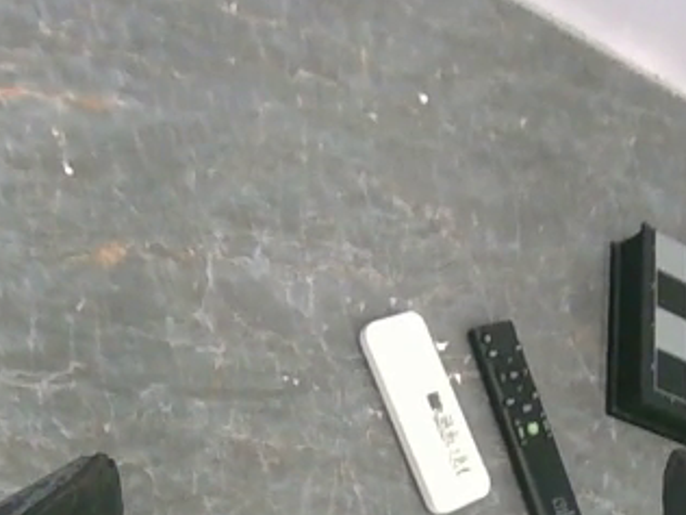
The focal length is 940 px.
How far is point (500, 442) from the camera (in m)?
0.655
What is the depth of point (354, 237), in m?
0.646
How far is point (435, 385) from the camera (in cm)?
62.2
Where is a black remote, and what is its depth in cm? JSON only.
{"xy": [524, 422], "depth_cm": 65.5}
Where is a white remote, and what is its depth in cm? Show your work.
Position in the image: (396, 340)
Edges: (386, 318), (463, 505)
Size in the image = sqrt((463 - 386)^2 + (505 - 318)^2) = 202 px
Real size: about 13.2 cm
Depth = focal length * real size / size in the image = 940 * 13.2 / 202 = 61.4 cm
